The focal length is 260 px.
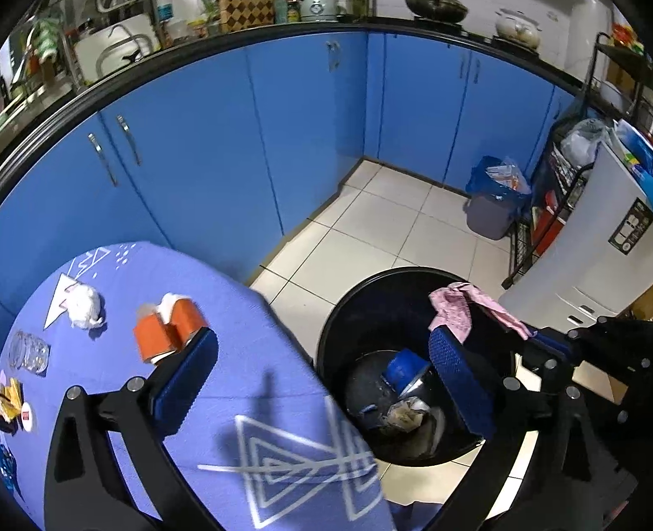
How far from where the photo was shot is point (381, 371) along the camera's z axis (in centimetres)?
43.3

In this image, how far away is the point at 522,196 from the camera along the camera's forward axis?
764 mm

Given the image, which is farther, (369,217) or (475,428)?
(369,217)

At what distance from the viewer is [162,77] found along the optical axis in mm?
310

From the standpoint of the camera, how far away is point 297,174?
2.850 ft

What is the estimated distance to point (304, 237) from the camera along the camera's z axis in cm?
104.7

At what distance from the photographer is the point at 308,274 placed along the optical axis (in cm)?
93.9

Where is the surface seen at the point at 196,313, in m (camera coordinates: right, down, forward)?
(-0.099, 0.037, 0.177)

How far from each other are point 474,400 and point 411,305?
0.960ft

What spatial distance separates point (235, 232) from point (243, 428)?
657mm

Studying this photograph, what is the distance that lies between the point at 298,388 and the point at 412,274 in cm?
19.6

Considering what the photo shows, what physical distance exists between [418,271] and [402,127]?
1077 mm

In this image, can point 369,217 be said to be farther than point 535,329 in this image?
Yes

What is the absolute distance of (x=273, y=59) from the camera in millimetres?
505

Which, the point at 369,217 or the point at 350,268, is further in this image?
the point at 369,217

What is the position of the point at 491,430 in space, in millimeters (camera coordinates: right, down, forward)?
(48, 48, 52)

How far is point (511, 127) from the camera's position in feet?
2.508
